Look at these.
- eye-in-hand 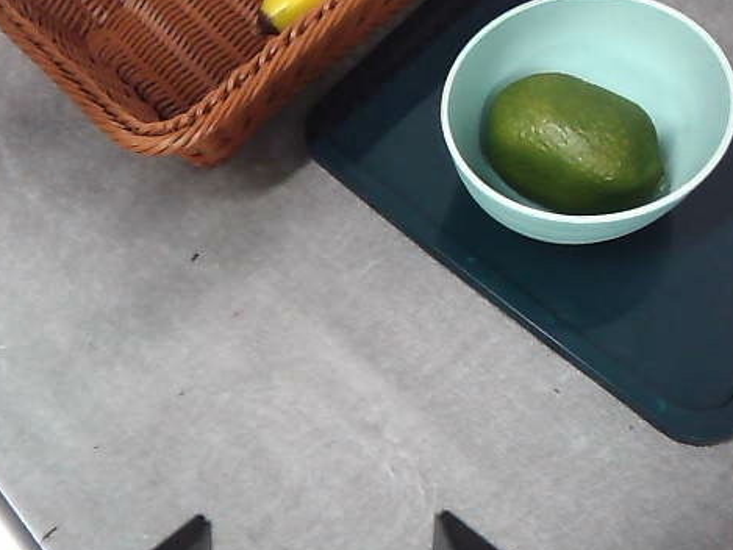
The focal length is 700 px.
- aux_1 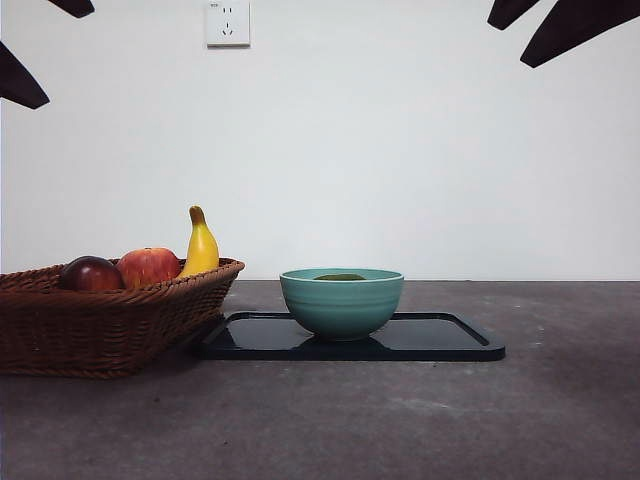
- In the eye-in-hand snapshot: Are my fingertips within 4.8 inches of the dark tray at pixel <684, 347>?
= No.
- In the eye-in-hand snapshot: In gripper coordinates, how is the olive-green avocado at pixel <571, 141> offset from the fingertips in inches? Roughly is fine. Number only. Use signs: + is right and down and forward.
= [4, -2, 8]
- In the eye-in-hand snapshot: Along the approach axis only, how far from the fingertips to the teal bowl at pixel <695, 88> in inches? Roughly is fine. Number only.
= 9
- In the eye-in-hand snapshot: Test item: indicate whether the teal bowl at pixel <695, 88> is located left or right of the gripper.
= right
